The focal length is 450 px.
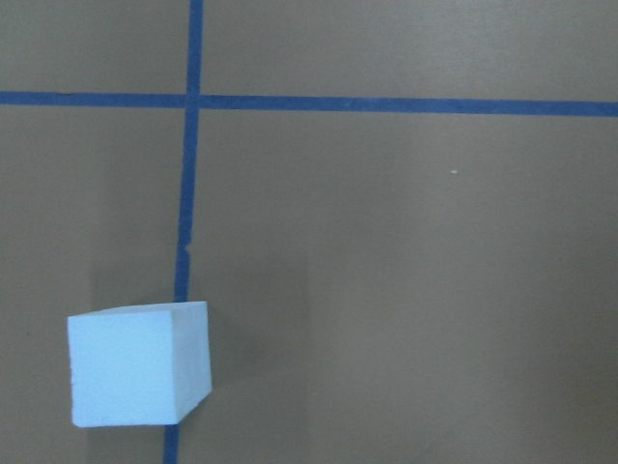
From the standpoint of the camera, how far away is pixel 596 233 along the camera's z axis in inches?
11.43

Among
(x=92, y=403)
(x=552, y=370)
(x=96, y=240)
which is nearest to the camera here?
(x=92, y=403)

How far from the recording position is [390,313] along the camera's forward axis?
0.967ft

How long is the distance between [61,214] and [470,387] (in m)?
0.299

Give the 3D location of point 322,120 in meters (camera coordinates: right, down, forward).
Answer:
(0.010, -0.076, 0.306)

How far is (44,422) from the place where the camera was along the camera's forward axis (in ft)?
0.990

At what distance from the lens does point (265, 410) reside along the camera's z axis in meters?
0.294

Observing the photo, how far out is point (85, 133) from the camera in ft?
1.028

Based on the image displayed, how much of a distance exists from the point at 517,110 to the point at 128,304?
29.2cm

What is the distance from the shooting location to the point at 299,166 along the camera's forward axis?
0.999 ft

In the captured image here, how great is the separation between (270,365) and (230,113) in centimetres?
17.3

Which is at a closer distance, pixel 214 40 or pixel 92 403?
pixel 92 403

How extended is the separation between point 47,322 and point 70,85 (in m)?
0.166

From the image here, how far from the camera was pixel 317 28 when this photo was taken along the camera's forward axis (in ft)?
1.018

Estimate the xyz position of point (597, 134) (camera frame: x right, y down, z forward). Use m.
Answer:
(0.191, -0.064, 0.294)

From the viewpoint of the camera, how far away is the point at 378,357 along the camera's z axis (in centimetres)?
29.3

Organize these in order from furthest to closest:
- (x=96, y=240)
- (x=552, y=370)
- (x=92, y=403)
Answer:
(x=96, y=240) > (x=552, y=370) > (x=92, y=403)

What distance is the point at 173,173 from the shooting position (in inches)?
12.15

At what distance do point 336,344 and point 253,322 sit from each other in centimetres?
5.7

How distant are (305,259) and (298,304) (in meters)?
0.031

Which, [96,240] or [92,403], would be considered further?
[96,240]

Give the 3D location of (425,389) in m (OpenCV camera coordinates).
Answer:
(0.076, 0.102, 0.290)
